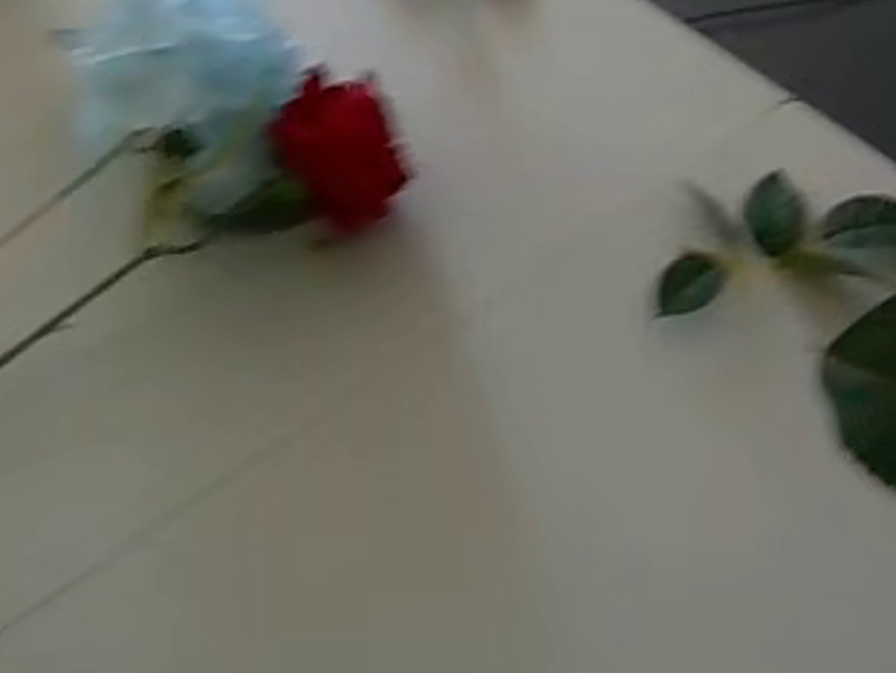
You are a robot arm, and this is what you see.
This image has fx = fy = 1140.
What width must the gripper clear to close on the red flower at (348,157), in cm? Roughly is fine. Probably around 7 cm.
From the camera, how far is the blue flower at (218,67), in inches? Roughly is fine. Depth: 23 in.
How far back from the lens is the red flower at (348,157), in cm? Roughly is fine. Approximately 57 cm.
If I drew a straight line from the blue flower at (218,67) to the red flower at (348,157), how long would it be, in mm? About 83 mm.
